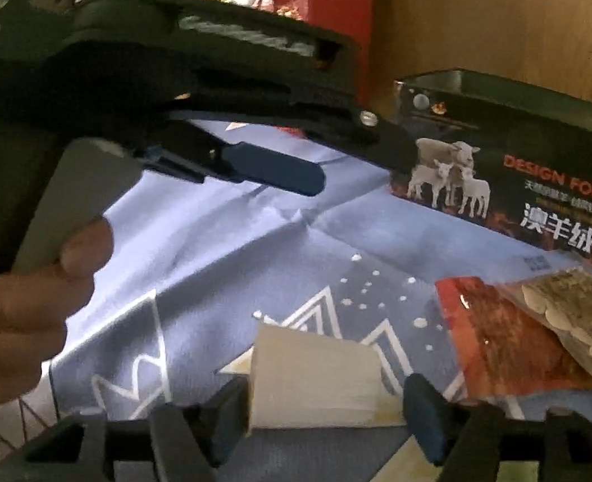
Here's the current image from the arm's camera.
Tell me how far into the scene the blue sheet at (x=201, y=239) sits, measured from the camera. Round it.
25 cm.
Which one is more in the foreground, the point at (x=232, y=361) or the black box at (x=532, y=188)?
The point at (x=232, y=361).
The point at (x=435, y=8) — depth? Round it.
38 cm.
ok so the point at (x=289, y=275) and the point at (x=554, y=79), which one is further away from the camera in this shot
The point at (x=554, y=79).
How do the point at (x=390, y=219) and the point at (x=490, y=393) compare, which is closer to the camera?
The point at (x=490, y=393).
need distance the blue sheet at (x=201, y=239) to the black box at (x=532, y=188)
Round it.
20 cm.
